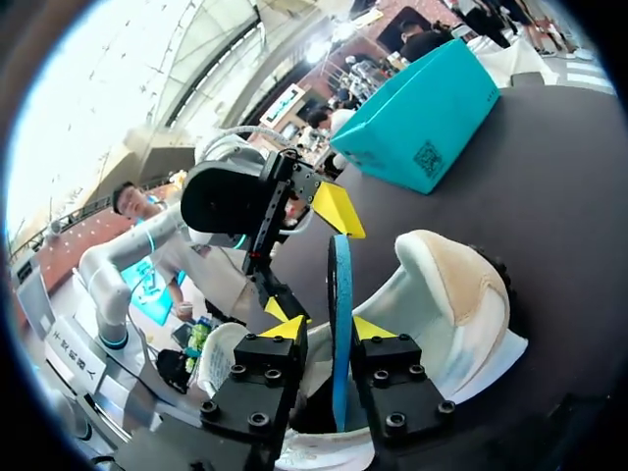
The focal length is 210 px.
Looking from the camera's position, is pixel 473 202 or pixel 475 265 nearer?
pixel 475 265

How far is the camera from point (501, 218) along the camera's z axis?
156 millimetres

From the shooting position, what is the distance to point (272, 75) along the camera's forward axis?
499.1cm

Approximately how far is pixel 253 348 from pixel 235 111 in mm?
7406

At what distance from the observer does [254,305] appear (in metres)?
0.707

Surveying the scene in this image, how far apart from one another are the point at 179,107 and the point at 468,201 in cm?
645.7

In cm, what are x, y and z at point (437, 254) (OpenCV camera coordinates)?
(4.3, 0.5, 7.4)

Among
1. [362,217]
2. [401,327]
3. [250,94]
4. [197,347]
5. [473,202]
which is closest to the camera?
[401,327]

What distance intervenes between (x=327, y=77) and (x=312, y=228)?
707.1cm

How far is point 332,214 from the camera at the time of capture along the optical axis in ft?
0.434

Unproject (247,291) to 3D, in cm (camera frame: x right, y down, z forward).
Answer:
(-42.4, 26.5, 100.7)

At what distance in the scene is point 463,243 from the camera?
0.188 metres

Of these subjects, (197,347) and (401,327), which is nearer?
(401,327)

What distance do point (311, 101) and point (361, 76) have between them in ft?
10.211

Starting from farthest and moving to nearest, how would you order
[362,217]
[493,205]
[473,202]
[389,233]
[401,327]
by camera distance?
[362,217] > [389,233] > [473,202] > [493,205] > [401,327]

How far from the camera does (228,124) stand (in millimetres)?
5539

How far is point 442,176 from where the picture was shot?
271 millimetres

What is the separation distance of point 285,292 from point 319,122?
2327 mm

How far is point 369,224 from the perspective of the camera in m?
0.386

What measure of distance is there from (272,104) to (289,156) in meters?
7.652

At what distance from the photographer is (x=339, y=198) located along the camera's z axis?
13.9cm

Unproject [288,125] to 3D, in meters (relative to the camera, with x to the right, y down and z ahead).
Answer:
(-1.369, -4.039, 6.275)
